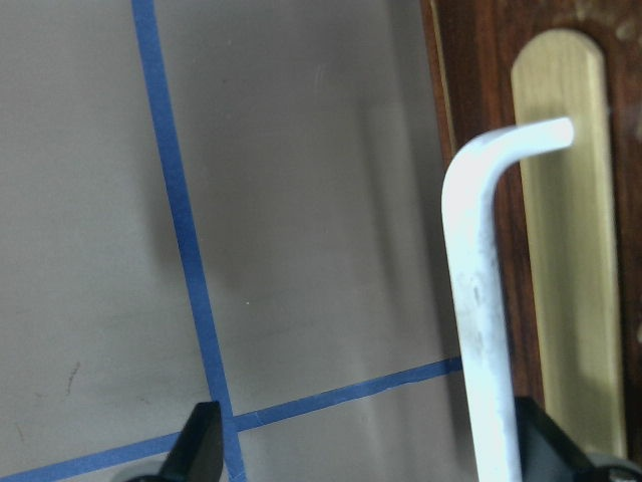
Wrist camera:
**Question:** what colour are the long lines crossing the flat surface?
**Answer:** blue

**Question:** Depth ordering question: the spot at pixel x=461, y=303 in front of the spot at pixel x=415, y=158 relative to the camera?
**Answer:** Yes.

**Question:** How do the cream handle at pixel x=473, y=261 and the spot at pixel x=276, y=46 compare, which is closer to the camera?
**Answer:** The cream handle at pixel x=473, y=261 is the nearer one.

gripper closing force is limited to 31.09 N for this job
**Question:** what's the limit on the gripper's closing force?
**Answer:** The closing force is limited to 31.09 N.

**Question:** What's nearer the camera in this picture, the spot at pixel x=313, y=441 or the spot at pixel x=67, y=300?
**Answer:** It's the spot at pixel x=67, y=300.

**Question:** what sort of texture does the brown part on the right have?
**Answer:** dark wood-like grain

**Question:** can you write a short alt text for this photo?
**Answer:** A gripper reaches around a curved white handle on a piece of dark brown wood, above a grey surface marked with crossing lines.

